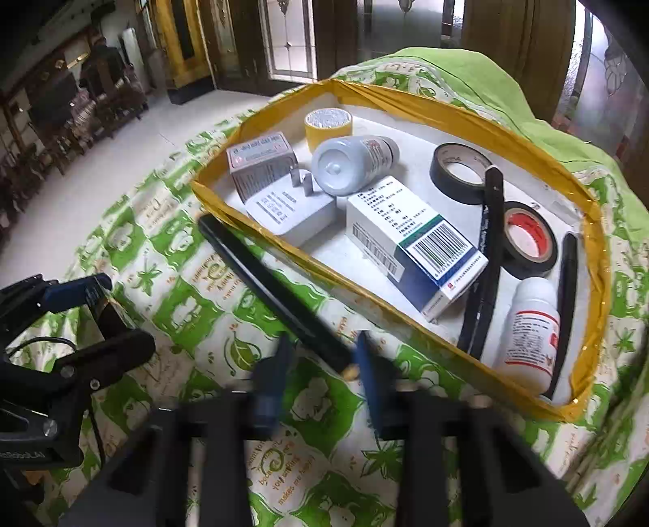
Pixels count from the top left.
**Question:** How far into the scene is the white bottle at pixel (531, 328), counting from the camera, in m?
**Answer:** 0.089 metres.

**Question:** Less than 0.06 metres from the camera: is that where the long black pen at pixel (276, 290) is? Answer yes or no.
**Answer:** No

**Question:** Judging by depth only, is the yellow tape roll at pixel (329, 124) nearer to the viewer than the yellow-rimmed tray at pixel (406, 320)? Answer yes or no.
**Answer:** No

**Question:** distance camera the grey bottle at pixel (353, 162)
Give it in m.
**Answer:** 0.121 metres from the camera.

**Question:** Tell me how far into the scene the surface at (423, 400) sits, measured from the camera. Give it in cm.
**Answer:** Roughly 6.8 centimetres.

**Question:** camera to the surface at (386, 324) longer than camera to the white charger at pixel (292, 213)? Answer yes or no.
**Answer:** No

